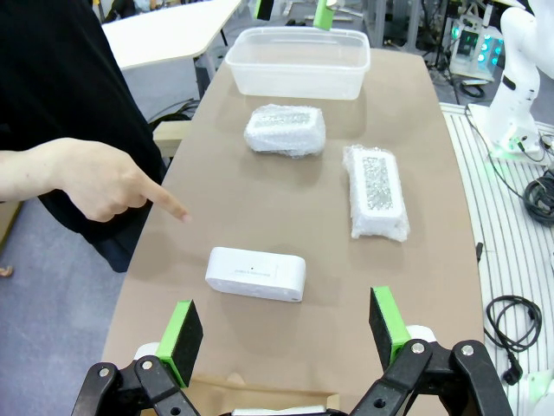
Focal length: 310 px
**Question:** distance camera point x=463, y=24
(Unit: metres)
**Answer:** Looks like 1.84 m.

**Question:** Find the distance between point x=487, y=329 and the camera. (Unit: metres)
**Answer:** Somewhere near 0.50 m.

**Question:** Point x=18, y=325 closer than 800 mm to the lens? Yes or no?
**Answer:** no

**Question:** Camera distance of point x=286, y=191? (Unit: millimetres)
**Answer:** I'd estimate 568 mm.

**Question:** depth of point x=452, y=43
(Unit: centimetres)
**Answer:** Approximately 200 cm.

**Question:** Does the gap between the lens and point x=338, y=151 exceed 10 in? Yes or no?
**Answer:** yes

